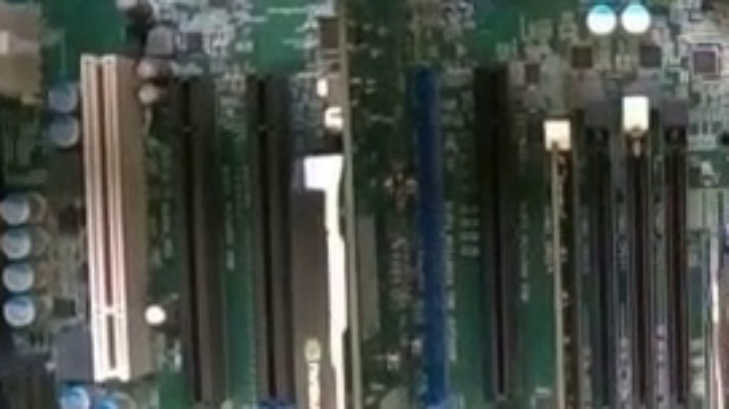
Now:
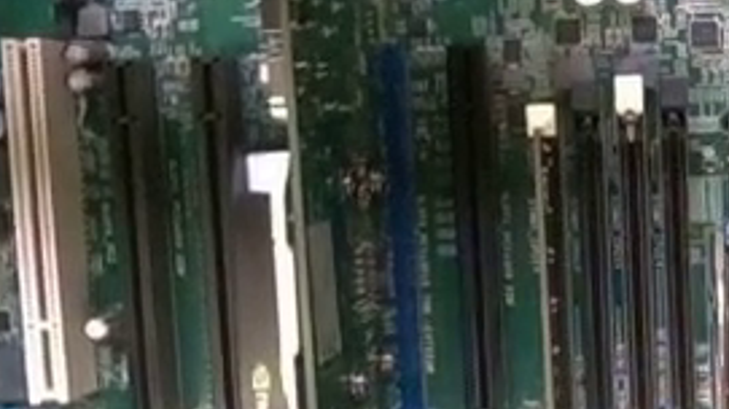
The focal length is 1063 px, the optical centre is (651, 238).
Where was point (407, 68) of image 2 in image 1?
[437, 88]
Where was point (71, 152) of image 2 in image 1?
[137, 157]
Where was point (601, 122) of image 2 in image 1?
[610, 138]
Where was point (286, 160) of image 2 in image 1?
[340, 162]
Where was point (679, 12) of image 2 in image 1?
[681, 41]
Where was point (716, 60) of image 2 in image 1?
[714, 85]
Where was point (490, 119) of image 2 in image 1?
[512, 135]
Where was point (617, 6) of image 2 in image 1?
[626, 35]
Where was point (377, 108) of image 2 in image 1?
[412, 123]
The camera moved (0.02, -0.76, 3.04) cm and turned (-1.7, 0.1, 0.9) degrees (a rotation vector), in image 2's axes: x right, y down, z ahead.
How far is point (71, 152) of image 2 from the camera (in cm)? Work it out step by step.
Same point in image 1: (137, 157)
Lens distortion: small
With the camera's turn undone = (137, 157) rotated by (1.7, -0.1, -0.9) degrees = (132, 133)
Shift in x = 132 - 71 = 61 px
Pixels from centre = 132 - 651 = -519 px
Depth = (focal length * move right - pixels from centre * move ahead) / shift = (1063 * 0.02 - (-519) * 3.04) / 61 = (21.26 - (-1577.76)) / 61 = 1599.02 / 61 = 26.2 cm
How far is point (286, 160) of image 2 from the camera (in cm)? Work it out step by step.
Same point in image 1: (340, 162)
Lens distortion: small
With the camera's turn undone = (340, 162) rotated by (1.7, -0.1, -0.9) degrees = (336, 135)
Shift in x = 336 - 286 = 50 px
Pixels from centre = 336 - 651 = -315 px
Depth = (focal length * move right - pixels from centre * move ahead) / shift = (1063 * 0.02 - (-315) * 3.04) / 50 = (21.26 - (-957.6)) / 50 = 978.86 / 50 = 19.6 cm
